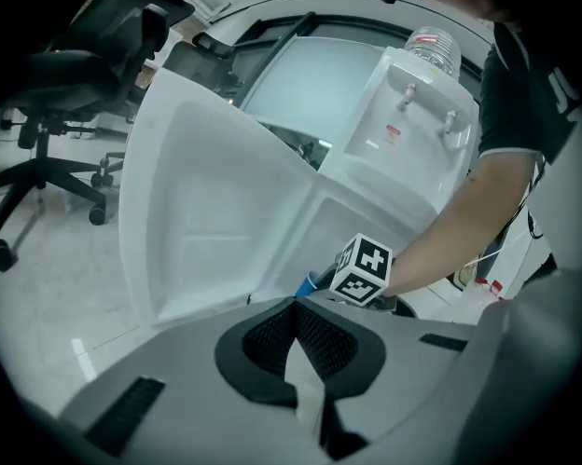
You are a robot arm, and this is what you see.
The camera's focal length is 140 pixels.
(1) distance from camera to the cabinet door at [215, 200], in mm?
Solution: 194 millimeters
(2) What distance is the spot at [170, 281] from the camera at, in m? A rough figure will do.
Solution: 0.19 meters
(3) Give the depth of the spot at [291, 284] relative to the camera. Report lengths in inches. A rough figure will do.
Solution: 16 inches
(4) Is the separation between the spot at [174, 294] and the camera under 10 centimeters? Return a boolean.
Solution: false
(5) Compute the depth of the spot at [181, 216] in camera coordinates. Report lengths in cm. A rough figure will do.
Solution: 16 centimeters
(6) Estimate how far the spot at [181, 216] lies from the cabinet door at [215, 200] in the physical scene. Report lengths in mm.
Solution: 55 millimeters
